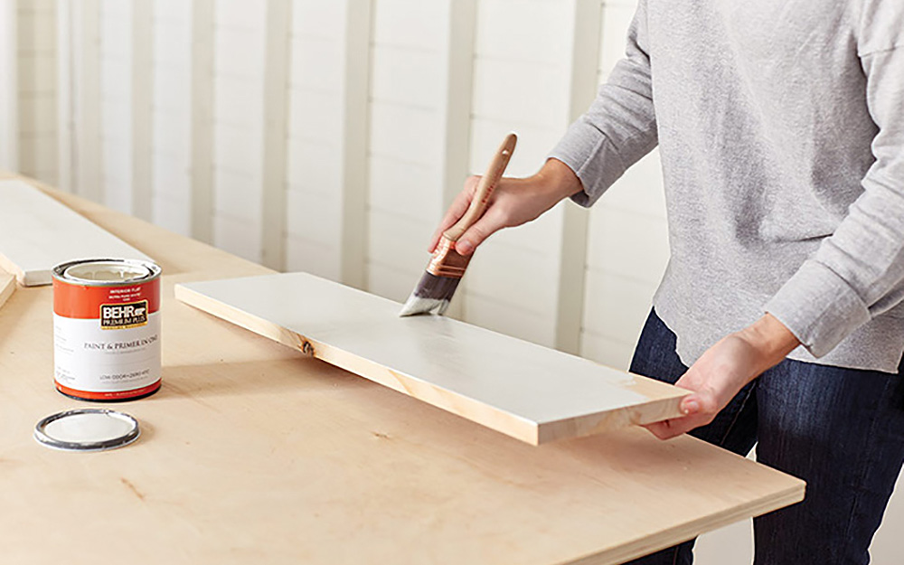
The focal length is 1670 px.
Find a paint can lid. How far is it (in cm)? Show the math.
Pixel: (87, 429)
Opposite edges: (34, 431), (137, 428)
Apparent span = √((137 - 34)² + (431 - 428)²) = 103 px
Actual span ≈ 9.6 cm
Distance = focal length × actual span / apparent span = 1670 × 9.6 / 103 = 155.7 cm
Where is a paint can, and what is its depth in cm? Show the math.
Pixel: (106, 329)
Opposite edges: (106, 258), (108, 400)
Apparent span = √((108 - 106)² + (400 - 258)²) = 142 px
Actual span ≈ 13.8 cm
Distance = focal length × actual span / apparent span = 1670 × 13.8 / 142 = 162.3 cm
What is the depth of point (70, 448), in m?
1.52
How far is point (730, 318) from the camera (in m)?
1.83
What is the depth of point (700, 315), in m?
1.86
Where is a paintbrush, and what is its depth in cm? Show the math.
Pixel: (446, 250)
Opposite edges: (420, 312), (513, 133)
Apparent span = √((513 - 420)² + (312 - 133)²) = 202 px
Actual span ≈ 21.5 cm
Distance = focal length × actual span / apparent span = 1670 × 21.5 / 202 = 177.7 cm
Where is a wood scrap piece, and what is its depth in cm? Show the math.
Pixel: (439, 356)
Opposite edges: (179, 287), (678, 414)
Apparent span = √((678 - 179)² + (414 - 287)²) = 515 px
Actual span ≈ 50.8 cm
Distance = focal length × actual span / apparent span = 1670 × 50.8 / 515 = 164.7 cm
